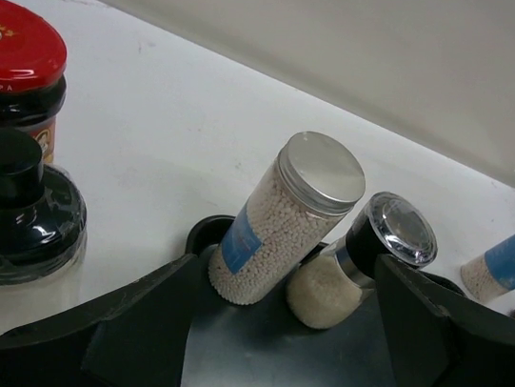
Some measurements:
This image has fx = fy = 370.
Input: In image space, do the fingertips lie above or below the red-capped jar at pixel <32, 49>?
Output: below
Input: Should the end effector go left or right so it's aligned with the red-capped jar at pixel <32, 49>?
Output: left
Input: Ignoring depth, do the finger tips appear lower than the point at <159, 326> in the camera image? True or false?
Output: false
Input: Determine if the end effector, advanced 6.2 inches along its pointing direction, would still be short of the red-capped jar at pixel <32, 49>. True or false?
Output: false
